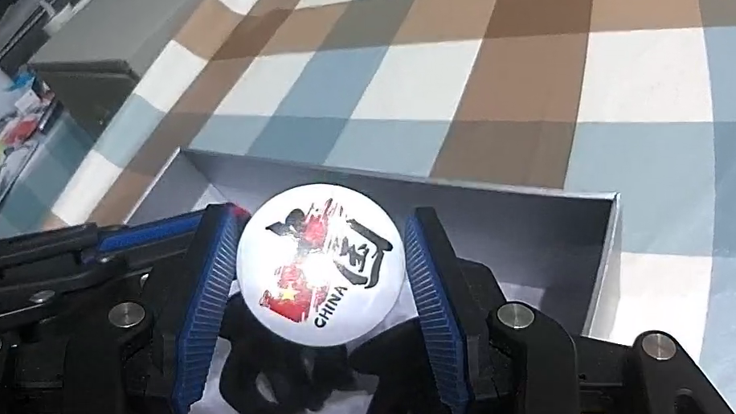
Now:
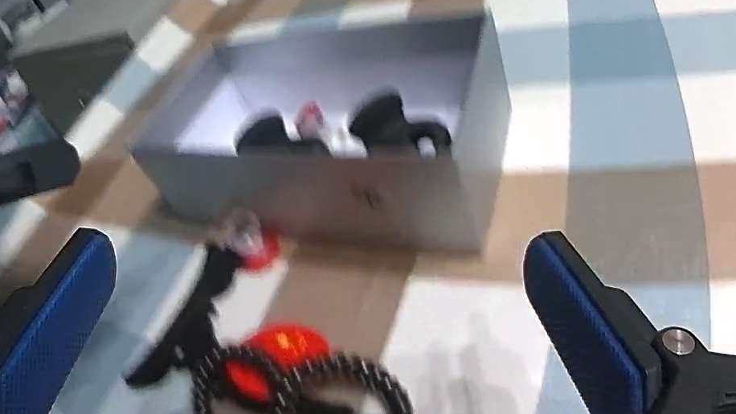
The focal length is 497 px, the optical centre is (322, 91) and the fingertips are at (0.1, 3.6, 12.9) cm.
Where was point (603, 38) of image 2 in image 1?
out of view
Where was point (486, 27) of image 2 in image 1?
[614, 215]
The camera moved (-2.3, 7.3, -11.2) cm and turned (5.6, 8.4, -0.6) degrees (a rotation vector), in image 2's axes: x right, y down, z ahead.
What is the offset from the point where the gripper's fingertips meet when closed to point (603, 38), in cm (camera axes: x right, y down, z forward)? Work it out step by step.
In image 1: out of view, so can't triangulate
Estimated depth ≈ 26.6 cm
Right of the camera ≈ 17.1 cm
Down from the camera ≈ -3.2 cm
From the fingertips = (right, down, depth) - fingertips = (17.1, -3.2, 26.6) - (0.1, 3.6, 12.9) = (17.0, -6.8, 13.7) cm
Is that point where the fingertips would close? no
